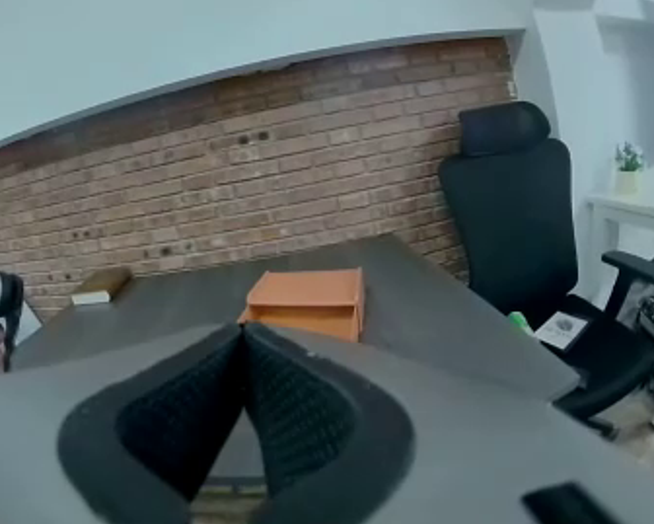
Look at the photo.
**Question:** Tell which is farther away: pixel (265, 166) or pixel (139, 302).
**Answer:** pixel (265, 166)

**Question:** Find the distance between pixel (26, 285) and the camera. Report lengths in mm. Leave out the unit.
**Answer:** 953

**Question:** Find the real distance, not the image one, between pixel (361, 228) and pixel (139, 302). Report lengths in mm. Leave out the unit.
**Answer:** 808

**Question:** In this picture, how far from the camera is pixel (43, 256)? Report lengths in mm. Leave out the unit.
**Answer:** 923

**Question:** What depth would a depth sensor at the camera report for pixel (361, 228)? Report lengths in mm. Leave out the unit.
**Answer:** 1104

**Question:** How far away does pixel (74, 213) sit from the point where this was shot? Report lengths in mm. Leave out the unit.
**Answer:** 887

